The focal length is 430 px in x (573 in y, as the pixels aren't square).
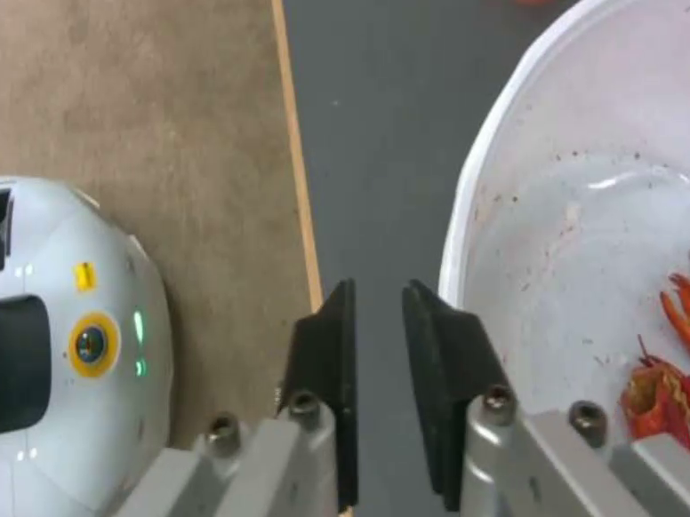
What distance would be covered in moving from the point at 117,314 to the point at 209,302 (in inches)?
10.92

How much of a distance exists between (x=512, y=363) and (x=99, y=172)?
1134 mm

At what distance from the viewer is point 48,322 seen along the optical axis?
2.472ft

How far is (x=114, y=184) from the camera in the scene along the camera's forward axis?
3.567 ft

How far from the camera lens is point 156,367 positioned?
85.0cm

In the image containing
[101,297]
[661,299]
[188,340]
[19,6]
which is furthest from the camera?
[19,6]

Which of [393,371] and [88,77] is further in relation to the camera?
[88,77]

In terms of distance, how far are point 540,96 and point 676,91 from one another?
8.3 centimetres

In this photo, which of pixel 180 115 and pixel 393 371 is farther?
pixel 180 115

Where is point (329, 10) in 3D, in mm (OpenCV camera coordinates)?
(-10, -116, 270)

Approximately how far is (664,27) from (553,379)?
136 mm

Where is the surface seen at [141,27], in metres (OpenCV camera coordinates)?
(-0.541, -0.462, 1.151)

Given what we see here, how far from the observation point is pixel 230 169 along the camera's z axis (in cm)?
109.7

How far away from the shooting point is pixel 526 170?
24.5 centimetres

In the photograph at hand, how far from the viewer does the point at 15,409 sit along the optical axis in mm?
723

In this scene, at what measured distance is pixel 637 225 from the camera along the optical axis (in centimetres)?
24.5

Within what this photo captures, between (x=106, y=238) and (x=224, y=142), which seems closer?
(x=106, y=238)

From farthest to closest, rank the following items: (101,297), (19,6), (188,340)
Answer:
(19,6)
(188,340)
(101,297)

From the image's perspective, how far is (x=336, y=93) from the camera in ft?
0.86

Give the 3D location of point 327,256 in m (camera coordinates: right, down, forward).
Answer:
(-0.010, -0.001, 0.245)

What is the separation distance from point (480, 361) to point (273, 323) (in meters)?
0.96

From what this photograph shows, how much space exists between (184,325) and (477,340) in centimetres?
102.8

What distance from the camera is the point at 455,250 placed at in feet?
0.50
